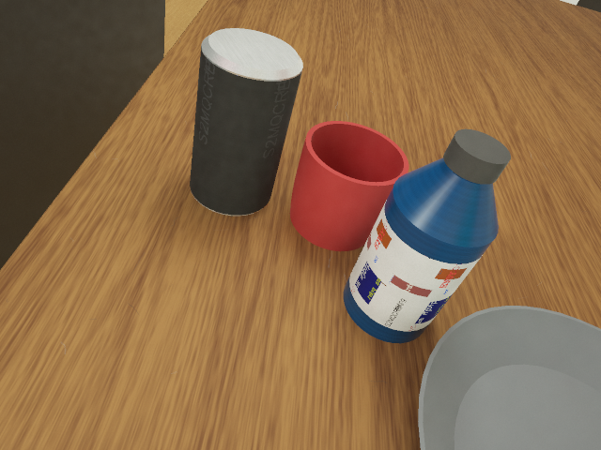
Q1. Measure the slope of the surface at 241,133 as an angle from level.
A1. 90°

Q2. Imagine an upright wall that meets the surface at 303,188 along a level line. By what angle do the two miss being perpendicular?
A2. 88°

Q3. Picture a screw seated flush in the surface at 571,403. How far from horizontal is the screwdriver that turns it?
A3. 90°

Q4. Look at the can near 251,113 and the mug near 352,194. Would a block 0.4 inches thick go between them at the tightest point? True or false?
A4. True

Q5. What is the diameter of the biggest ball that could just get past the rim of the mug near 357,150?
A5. 2.8 inches

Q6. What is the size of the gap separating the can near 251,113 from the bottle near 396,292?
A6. 3.5 inches

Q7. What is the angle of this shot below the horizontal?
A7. 42°

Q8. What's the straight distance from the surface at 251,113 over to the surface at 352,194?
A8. 3.4 inches

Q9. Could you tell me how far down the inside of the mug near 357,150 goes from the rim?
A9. 2.7 inches

